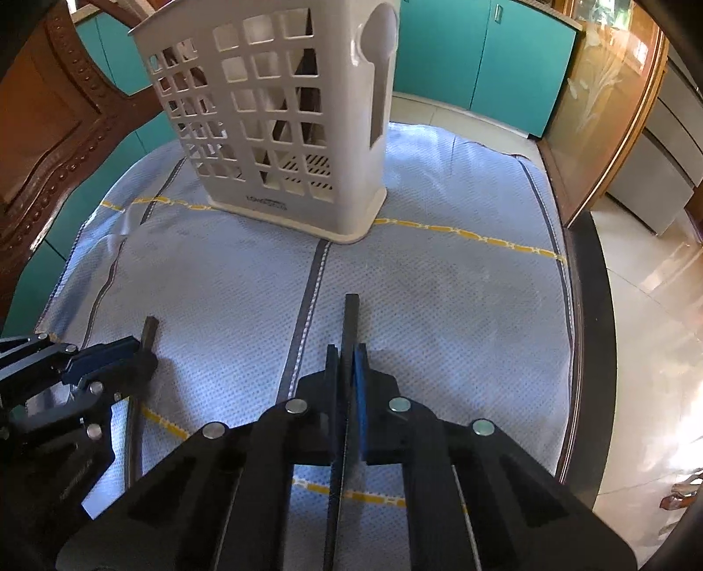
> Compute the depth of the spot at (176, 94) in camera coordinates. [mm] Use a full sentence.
The camera is separated from the spot at (176, 94) by 86 mm.
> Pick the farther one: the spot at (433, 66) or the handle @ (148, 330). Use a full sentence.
Comparing the spot at (433, 66) with the handle @ (148, 330), the object at greater depth is the spot at (433, 66).
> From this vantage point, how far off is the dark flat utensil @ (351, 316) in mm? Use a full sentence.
In camera coordinates, the dark flat utensil @ (351, 316) has a depth of 118 mm.
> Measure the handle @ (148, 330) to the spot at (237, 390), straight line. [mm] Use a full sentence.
The direct distance between the handle @ (148, 330) and the spot at (237, 390) works out to 62 mm.
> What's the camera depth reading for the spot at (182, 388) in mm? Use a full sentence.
From the viewpoint of this photo, the spot at (182, 388) is 105 mm away.
